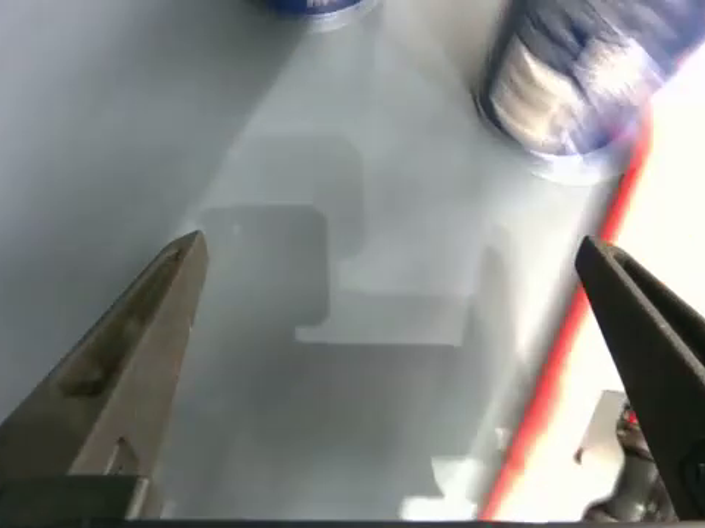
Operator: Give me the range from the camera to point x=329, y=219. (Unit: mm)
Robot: Close to 189 mm.
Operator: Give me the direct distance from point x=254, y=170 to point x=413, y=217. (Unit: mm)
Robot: It's about 67 mm.
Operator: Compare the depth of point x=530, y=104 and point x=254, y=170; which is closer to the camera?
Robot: Point x=530, y=104 is closer to the camera.
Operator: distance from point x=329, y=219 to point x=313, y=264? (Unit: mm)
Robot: Close to 19 mm.
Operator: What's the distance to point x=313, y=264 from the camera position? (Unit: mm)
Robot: Close to 184 mm.
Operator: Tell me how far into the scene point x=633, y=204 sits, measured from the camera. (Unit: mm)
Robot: About 186 mm from the camera.
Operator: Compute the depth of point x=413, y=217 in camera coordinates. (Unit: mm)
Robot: 187 mm.
